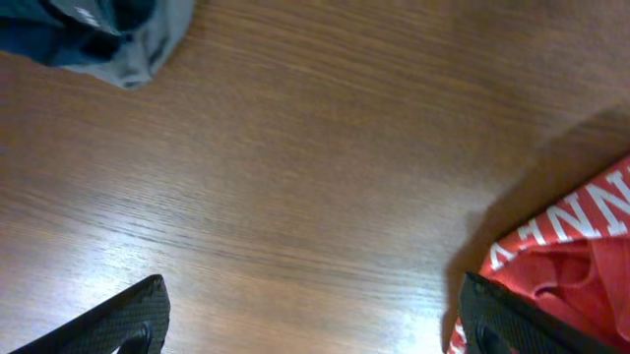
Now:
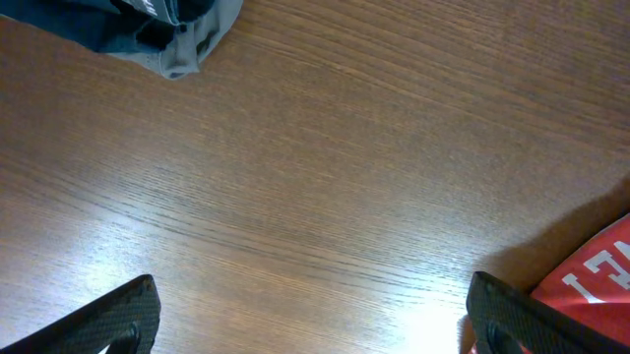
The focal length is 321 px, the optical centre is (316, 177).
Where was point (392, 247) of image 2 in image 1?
[363, 243]
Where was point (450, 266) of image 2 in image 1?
[424, 260]
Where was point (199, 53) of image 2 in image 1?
[152, 61]
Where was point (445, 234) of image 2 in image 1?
[415, 227]
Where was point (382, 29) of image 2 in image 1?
[332, 27]
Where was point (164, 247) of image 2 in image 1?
[140, 256]
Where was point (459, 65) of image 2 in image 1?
[412, 57]
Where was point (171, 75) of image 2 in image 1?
[126, 84]
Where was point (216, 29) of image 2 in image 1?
[166, 37]
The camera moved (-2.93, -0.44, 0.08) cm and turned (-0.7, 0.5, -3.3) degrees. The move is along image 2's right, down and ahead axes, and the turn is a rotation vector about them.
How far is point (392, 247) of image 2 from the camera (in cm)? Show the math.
Match in image 1: (363, 243)
Lens distortion: small
With the camera's turn undone = (363, 243) rotated by (0.7, -0.5, 3.3) degrees = (356, 241)
Disparity in x = 356 - 392 = -36 px
Pixels from centre = 356 - 316 = 40 px
Depth = (focal length * move right - pixels from centre * move ahead) / disparity = (321 * (-2.93) - 40 * 0.08) / (-36) = (-940.53 - 3.2) / (-36) = -943.73 / (-36) = 26.2 cm
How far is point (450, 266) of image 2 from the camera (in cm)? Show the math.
Match in image 1: (424, 260)
Lens distortion: small
With the camera's turn undone = (424, 260) rotated by (0.7, -0.5, 3.3) degrees = (416, 262)
Disparity in x = 416 - 450 = -34 px
Pixels from centre = 416 - 316 = 100 px
Depth = (focal length * move right - pixels from centre * move ahead) / disparity = (321 * (-2.93) - 100 * 0.08) / (-34) = (-940.53 - 8) / (-34) = -948.53 / (-34) = 27.9 cm
